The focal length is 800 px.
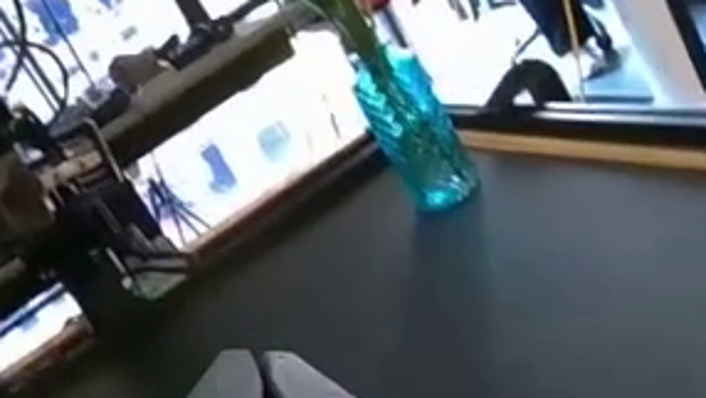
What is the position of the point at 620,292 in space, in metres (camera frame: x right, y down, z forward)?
(0.132, 0.048, 0.437)

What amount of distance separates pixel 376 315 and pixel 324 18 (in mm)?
217

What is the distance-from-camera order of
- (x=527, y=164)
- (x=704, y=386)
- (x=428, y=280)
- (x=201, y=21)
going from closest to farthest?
(x=704, y=386) < (x=428, y=280) < (x=527, y=164) < (x=201, y=21)

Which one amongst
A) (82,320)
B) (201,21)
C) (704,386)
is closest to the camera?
(704,386)

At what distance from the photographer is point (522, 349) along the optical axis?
431 millimetres

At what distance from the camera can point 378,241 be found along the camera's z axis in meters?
0.66

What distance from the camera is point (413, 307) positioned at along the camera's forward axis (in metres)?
0.53

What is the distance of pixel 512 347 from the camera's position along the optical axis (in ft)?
1.43

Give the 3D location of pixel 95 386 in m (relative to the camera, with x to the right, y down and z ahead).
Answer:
(-0.225, 0.164, 0.670)

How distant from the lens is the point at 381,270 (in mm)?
599

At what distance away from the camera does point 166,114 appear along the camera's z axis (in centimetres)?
107.8

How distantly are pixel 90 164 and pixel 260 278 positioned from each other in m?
0.20

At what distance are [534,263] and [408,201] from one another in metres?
0.21

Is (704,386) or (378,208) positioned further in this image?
(378,208)

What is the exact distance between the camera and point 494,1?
3002 mm

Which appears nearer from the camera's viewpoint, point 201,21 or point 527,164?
point 527,164

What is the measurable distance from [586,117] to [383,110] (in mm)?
142

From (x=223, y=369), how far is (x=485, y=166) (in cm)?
60.7

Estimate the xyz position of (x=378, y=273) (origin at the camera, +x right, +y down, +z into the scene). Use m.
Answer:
(0.017, 0.055, 0.601)

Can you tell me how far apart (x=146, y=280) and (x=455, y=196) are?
0.31m

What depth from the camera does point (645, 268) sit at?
1.460 feet

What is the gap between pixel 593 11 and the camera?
345.4 centimetres

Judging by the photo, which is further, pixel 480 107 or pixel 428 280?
pixel 480 107
